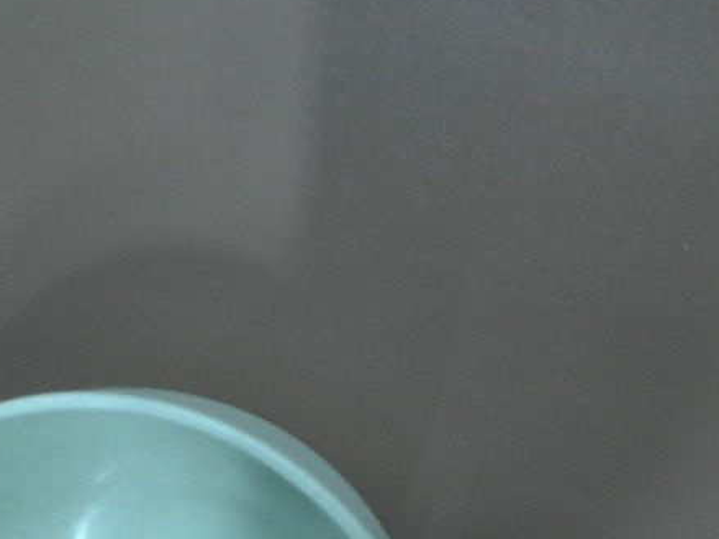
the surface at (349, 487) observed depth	185 millimetres
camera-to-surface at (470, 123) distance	185 millimetres
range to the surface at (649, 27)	179 millimetres
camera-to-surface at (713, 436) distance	184 millimetres
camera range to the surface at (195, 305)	197 millimetres
